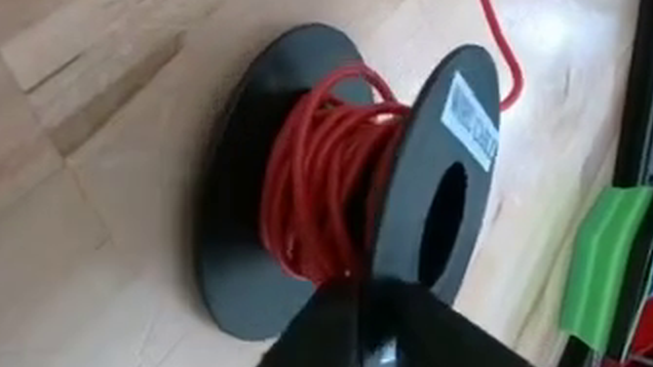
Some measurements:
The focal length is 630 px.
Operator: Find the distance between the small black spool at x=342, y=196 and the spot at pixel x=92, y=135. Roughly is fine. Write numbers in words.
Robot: forty-three millimetres
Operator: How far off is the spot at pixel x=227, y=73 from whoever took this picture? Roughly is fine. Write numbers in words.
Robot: one hundred five millimetres
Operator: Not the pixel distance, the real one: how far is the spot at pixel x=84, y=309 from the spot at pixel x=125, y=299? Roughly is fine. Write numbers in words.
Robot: eight millimetres
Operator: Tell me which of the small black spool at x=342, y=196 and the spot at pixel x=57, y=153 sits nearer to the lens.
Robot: the spot at pixel x=57, y=153
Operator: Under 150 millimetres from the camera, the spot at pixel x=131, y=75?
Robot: yes
